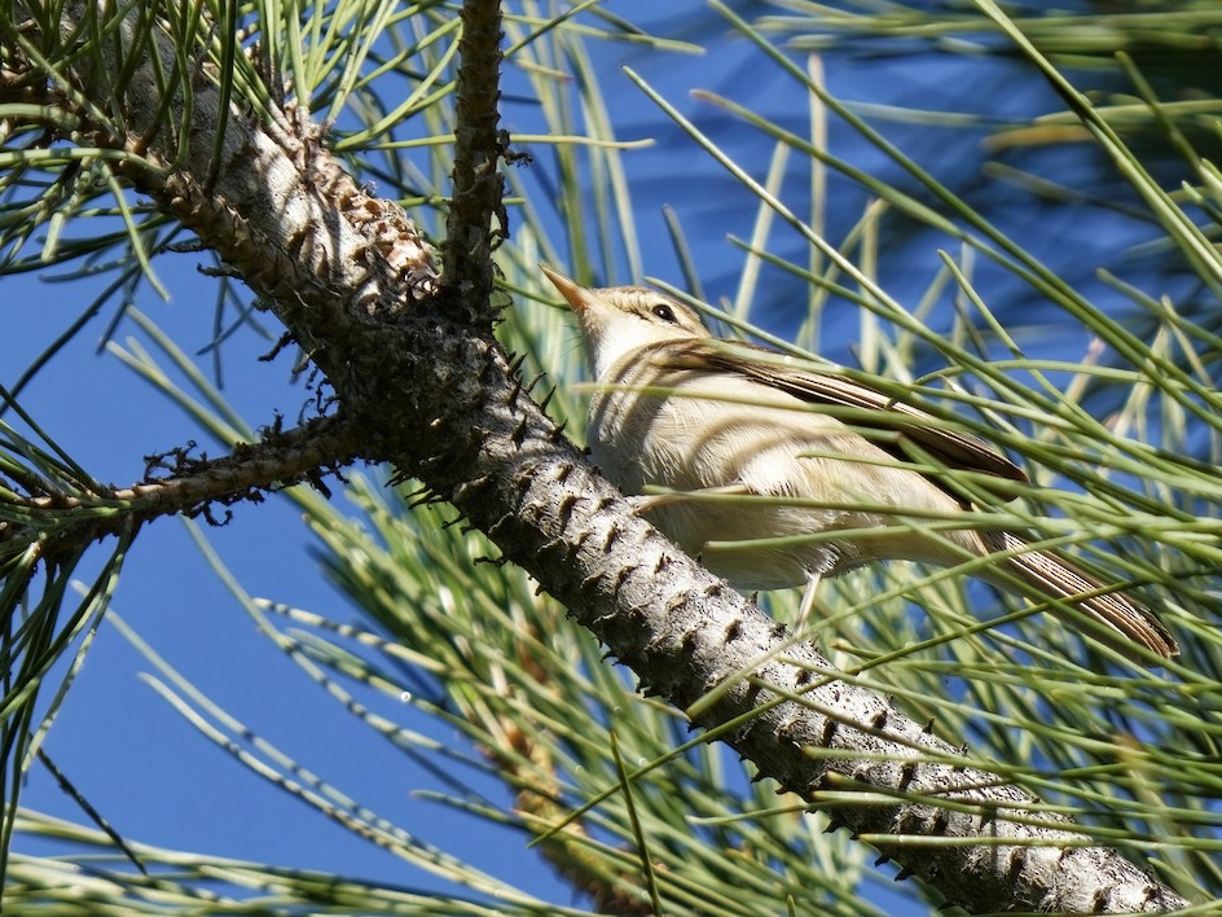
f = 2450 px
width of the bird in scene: 1.6 in
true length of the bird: 5.0 in
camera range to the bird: 16.7 in
